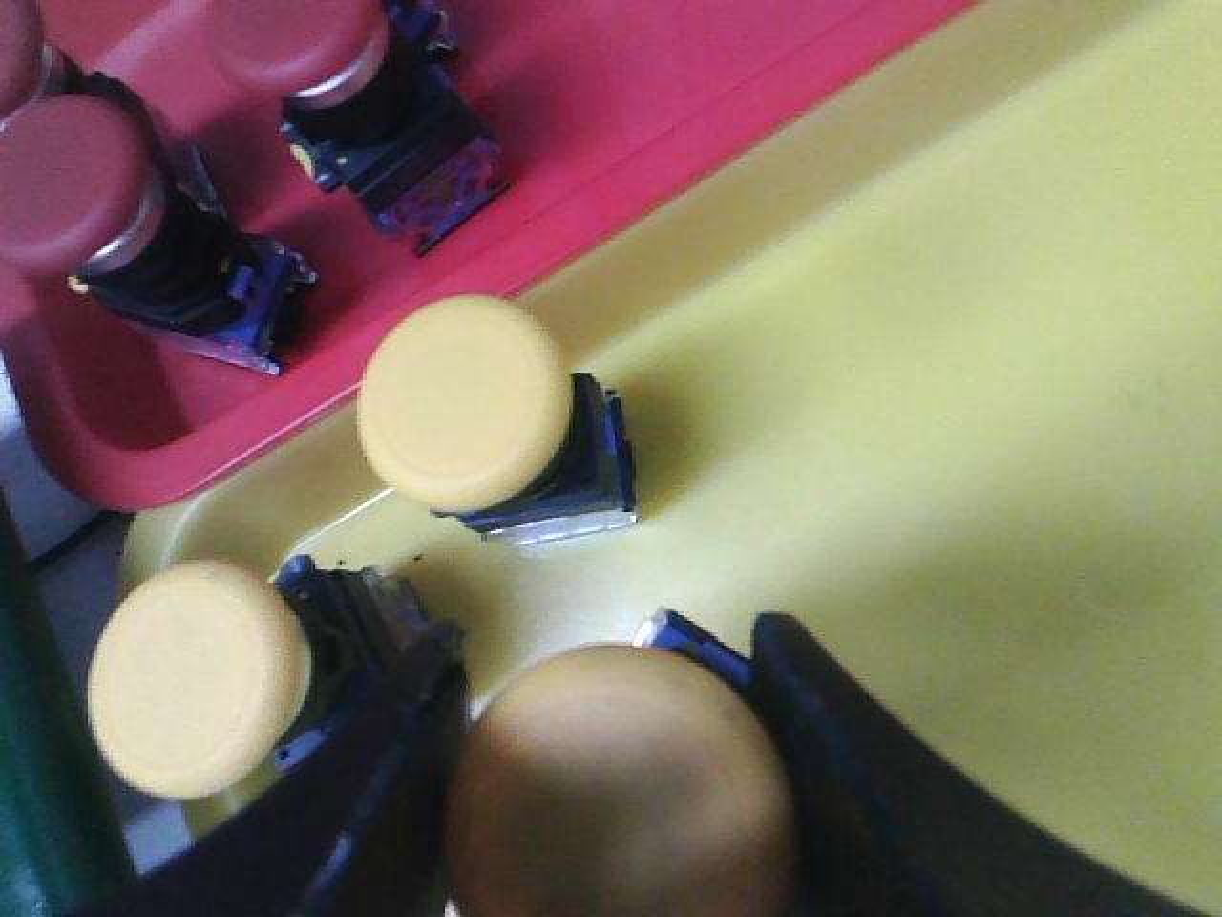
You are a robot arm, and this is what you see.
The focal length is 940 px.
Q1. Suppose the yellow cap located at [464, 405] slid a tiny bit right within the picture. Would its on-screen distance from the red button located at [79, 172] grow?
A1. yes

Q2. Which side border of the image, right or left, has less space between it and the red button located at [79, 172]?
A2. left

